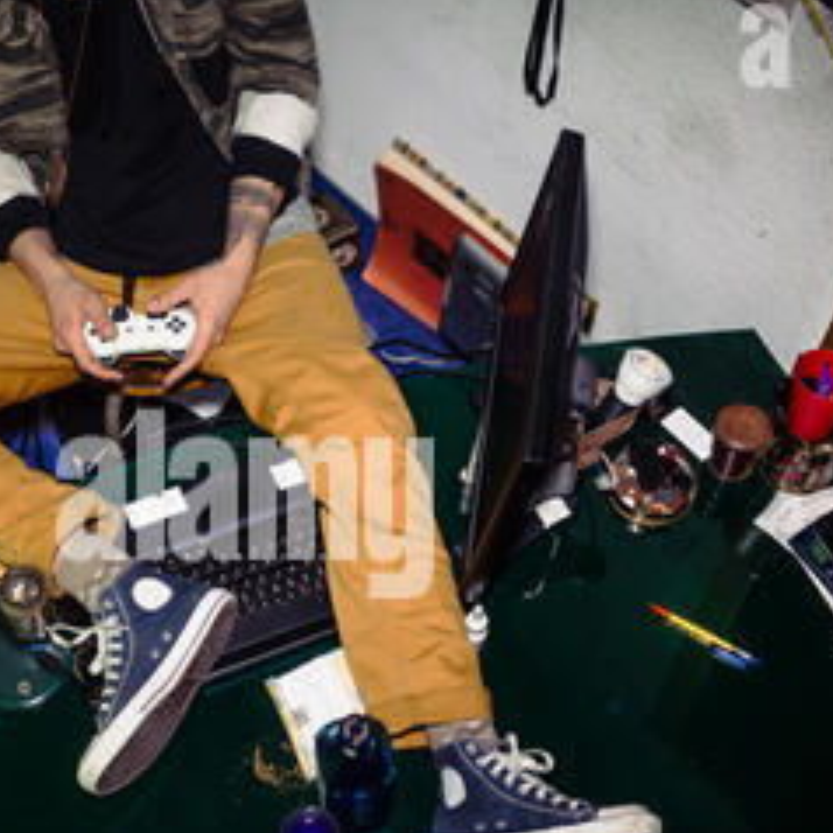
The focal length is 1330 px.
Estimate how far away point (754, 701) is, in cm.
145.4
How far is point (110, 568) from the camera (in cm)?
153.2
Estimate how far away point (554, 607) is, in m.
1.53
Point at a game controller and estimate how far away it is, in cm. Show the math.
Location: (145, 334)
Edge pixels: (89, 344), (194, 327)
Size in the image = √((194 - 89)² + (344 - 327)²) = 106 px
Actual size ≈ 14.6 cm
Depth = focal length × actual size / size in the image = 1330 × 14.6 / 106 = 183.2 cm
